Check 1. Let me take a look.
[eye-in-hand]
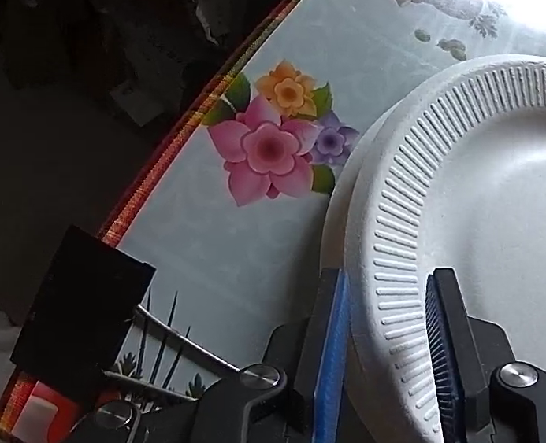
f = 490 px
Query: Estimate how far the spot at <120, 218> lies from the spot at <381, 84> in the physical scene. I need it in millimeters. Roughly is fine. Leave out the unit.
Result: 112
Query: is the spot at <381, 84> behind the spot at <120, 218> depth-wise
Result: yes
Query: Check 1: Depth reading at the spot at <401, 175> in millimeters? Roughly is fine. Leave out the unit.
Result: 140
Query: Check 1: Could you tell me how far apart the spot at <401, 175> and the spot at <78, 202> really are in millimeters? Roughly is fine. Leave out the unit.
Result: 792
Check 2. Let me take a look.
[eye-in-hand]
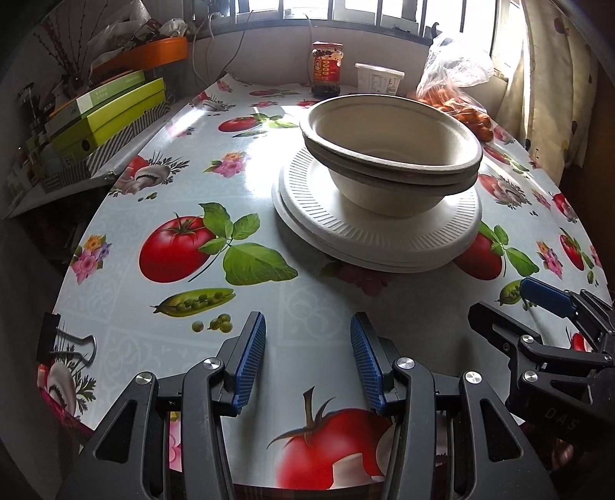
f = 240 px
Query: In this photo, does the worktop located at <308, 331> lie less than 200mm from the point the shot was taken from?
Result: yes
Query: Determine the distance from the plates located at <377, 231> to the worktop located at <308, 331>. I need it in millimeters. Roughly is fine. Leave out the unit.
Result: 79
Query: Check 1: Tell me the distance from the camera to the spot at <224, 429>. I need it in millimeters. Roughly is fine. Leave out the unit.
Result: 72
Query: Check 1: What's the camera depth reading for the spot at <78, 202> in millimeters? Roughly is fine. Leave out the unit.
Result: 828
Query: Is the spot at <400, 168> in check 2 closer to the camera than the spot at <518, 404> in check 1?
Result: no
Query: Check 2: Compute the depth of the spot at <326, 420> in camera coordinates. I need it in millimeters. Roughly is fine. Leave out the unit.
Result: 97
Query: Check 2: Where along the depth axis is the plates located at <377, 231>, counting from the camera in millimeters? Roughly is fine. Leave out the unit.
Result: 153
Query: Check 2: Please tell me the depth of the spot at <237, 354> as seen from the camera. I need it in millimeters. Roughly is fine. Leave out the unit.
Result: 86
